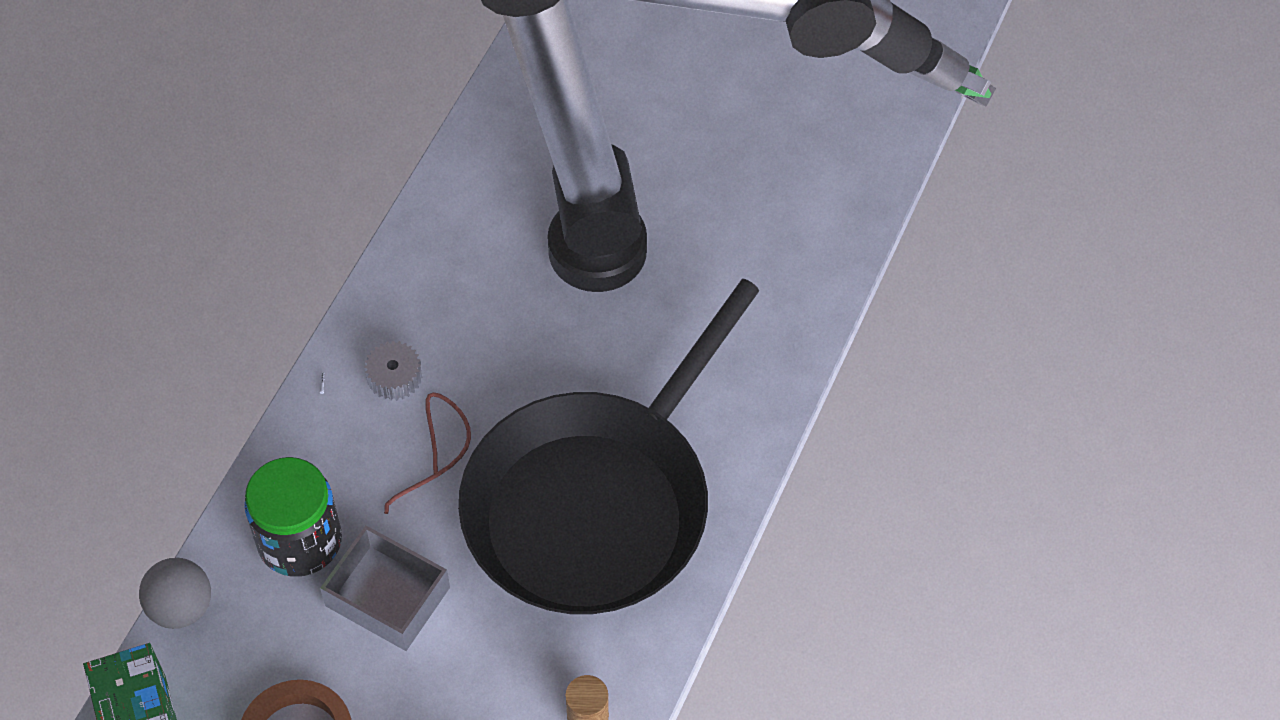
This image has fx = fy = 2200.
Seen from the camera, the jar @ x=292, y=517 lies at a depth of 2.03 m.
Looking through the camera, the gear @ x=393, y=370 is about 2.21 m away.
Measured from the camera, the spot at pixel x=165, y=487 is 2.85 m away.
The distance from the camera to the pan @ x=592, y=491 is 2.16 m.
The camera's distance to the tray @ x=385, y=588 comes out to 2.11 m.
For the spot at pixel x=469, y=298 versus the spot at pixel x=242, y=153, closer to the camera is the spot at pixel x=469, y=298.
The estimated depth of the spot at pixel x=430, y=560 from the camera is 2.08 m.
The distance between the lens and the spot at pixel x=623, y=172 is 2.21 m.
